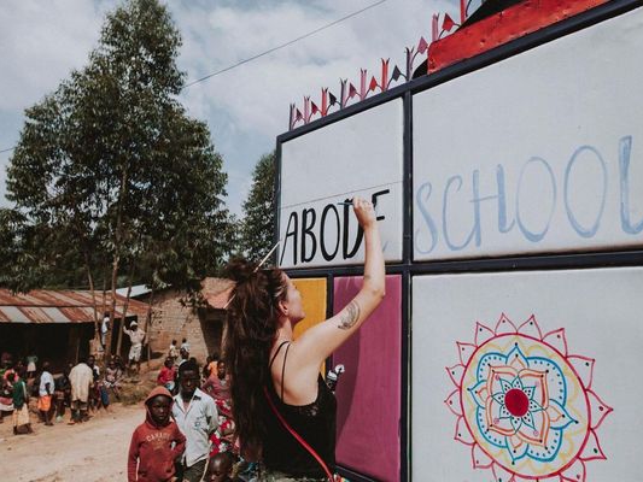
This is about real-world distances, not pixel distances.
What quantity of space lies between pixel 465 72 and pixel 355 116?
714 millimetres

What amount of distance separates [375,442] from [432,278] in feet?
2.83

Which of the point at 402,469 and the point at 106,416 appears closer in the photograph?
the point at 402,469

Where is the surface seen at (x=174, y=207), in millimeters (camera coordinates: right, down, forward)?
(-4465, -1006, 14533)

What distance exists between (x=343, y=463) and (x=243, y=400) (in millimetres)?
952

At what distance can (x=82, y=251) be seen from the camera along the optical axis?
46.4ft

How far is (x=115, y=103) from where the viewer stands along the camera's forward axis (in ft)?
43.0

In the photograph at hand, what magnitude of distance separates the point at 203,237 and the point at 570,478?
13.9m

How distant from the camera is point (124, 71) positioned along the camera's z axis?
13556 mm

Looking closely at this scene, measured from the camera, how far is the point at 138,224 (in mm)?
14064

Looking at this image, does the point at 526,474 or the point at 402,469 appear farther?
the point at 402,469

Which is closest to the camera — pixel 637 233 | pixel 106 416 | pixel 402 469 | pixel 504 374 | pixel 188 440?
pixel 637 233

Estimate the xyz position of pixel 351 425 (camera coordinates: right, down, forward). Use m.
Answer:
(0.16, 0.96, 2.47)

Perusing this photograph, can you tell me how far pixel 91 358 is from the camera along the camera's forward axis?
12.0m

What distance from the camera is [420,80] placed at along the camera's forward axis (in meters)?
2.29

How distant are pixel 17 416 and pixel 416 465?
10.6m

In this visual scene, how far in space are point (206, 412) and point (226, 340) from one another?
3056 mm

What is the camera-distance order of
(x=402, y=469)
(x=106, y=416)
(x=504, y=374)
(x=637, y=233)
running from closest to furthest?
(x=637, y=233)
(x=504, y=374)
(x=402, y=469)
(x=106, y=416)

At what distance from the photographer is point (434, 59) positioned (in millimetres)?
2339

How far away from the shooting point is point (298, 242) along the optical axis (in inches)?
118

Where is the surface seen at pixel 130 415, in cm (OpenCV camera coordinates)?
(-473, 433, 1189)

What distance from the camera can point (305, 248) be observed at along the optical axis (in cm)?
292

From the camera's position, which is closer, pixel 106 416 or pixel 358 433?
pixel 358 433
